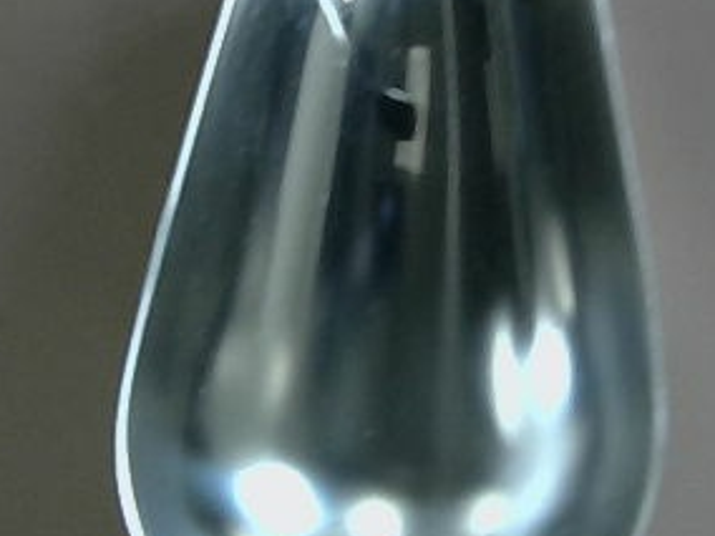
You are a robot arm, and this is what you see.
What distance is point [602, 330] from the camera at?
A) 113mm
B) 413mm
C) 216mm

C

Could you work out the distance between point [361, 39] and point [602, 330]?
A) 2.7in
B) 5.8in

A

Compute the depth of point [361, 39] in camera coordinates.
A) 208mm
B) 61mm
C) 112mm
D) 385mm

A

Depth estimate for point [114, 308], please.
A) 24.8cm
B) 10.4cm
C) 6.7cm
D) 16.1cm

A

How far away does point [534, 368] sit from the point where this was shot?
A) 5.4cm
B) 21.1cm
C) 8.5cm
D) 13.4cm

B

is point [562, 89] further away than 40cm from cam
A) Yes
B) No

B

